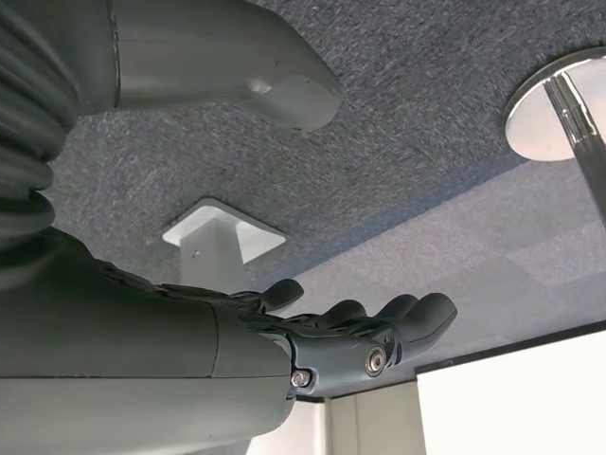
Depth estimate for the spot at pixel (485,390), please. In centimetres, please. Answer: 217.7 centimetres
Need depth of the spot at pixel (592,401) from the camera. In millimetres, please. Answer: 1817 millimetres
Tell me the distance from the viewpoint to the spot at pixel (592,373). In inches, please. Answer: 73.3 inches
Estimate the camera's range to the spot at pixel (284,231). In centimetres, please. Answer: 128.2 centimetres
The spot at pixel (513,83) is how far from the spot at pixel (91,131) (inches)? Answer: 36.4 inches
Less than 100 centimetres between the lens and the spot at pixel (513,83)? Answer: yes
